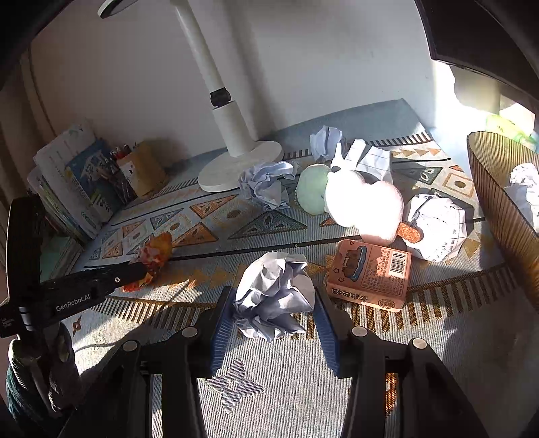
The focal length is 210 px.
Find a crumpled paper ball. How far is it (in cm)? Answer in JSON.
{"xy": [273, 280], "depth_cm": 10.0}
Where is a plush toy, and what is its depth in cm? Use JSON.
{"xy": [357, 202], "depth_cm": 15.2}
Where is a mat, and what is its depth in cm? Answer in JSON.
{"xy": [303, 387], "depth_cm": 10.4}
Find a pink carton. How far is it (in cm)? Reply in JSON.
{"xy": [369, 276], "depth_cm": 12.4}
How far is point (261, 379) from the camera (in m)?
0.115
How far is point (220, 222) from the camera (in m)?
0.250
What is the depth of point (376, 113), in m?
0.301
